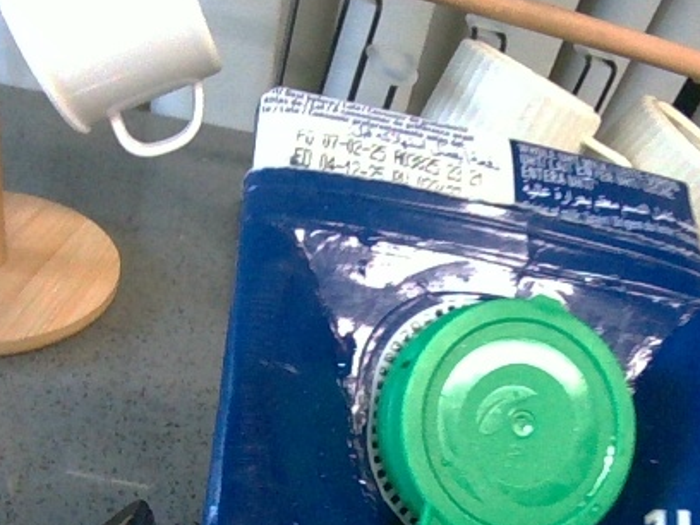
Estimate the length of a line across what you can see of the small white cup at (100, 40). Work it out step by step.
Physical size ≈ 6.8 cm
Endpoints: (29, 68), (198, 2)
Size in the image = √((198 - 29)² + (68 - 2)²) = 181 px
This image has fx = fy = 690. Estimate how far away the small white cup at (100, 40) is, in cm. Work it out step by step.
Distance from the camera = focal length · physical size / size in the image = 690 · 6.8 / 181 = 25.9 cm
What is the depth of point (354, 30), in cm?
37.6
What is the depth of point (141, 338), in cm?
34.2
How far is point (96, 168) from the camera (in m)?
0.446
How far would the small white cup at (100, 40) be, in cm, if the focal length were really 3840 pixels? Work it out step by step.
Distance from the camera = focal length · physical size / size in the image = 3840 · 6.8 / 181 = 144.3 cm
